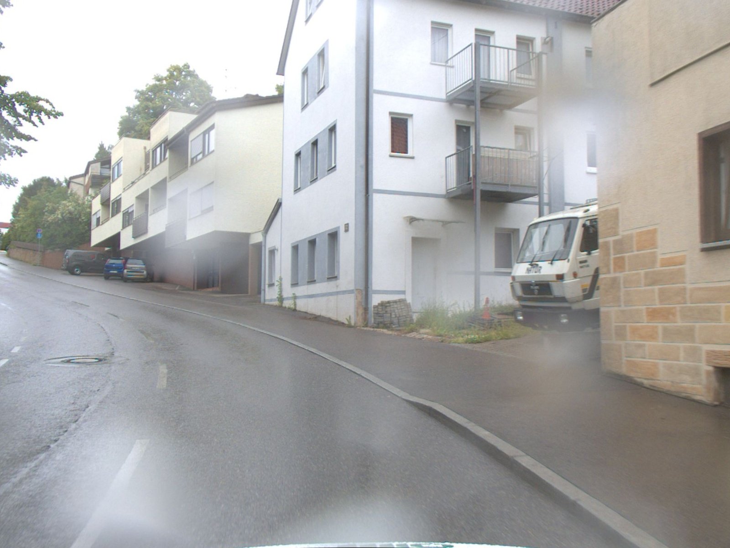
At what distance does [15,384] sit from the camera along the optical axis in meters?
10.2

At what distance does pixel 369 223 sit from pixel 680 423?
11987mm

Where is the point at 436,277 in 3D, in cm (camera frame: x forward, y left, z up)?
(2023, -196, -9)

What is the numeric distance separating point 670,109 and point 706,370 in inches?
116

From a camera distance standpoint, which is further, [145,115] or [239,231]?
[145,115]

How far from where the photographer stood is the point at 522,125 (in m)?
21.3

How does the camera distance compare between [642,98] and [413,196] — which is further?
[413,196]

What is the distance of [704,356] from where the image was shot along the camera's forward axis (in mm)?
8077

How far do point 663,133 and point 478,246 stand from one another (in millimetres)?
9747

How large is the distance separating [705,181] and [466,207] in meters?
12.3

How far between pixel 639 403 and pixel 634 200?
245 cm

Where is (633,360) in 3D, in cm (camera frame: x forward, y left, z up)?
(934, -339, -104)

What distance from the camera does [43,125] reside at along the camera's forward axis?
1562 cm

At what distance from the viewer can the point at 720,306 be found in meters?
7.86

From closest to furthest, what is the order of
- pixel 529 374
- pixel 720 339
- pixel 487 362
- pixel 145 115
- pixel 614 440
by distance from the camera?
pixel 614 440 → pixel 720 339 → pixel 529 374 → pixel 487 362 → pixel 145 115

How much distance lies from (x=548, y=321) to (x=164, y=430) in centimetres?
743

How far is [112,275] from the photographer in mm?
49527

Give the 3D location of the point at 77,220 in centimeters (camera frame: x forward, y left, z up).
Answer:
(6820, 2669, 477)

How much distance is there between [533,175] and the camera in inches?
763

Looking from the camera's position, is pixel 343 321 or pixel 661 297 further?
pixel 343 321

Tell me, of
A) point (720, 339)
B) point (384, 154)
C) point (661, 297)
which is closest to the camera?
point (720, 339)

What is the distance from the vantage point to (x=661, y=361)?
8.77m

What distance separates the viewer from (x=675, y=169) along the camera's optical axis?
8.64 meters
